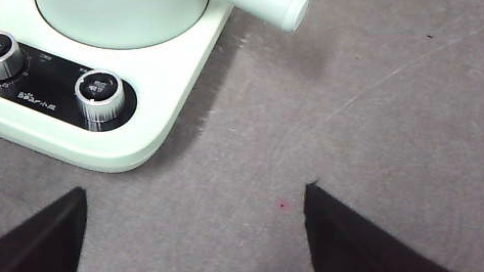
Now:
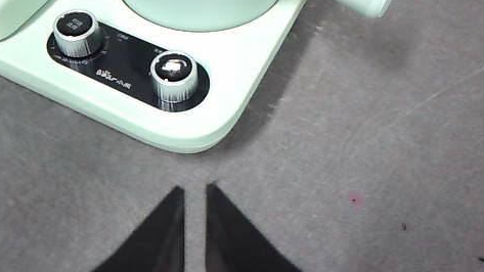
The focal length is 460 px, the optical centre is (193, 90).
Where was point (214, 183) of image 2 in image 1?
[147, 200]
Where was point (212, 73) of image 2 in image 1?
[139, 89]
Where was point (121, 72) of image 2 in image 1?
[44, 93]
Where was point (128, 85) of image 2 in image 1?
[52, 107]
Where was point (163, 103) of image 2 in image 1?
[90, 123]
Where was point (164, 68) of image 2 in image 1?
[89, 87]
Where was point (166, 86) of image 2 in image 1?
[92, 106]
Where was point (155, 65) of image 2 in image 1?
[79, 85]
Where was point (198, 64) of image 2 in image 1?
[124, 82]
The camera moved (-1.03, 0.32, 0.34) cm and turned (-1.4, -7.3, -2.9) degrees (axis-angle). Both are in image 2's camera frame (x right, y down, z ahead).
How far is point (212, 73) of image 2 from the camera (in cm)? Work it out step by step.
Match in image 1: (139, 89)
Lens distortion: small
Without the rotation = (139, 89) rotated by (1.4, 7.3, 2.9) degrees = (198, 77)
Parallax in x = 198 - 212 = -14 px
Pixels from centre = 198 - 193 = 5 px
Depth = (focal length * move right - pixels from centre * move ahead) / parallax = (460 * (-1.03) - 5 * 0.34) / (-14) = (-473.8 - 1.7) / (-14) = -475.5 / (-14) = 34.0 cm
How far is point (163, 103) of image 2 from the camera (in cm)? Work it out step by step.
Match in image 1: (90, 123)
Lens distortion: small
Without the rotation = (90, 123) rotated by (1.4, 7.3, 2.9) degrees = (149, 107)
Parallax in x = 149 - 163 = -14 px
Pixels from centre = 149 - 193 = -44 px
Depth = (focal length * move right - pixels from centre * move ahead) / parallax = (460 * (-1.03) - (-44) * 0.34) / (-14) = (-473.8 - (-14.96)) / (-14) = -458.84 / (-14) = 32.8 cm
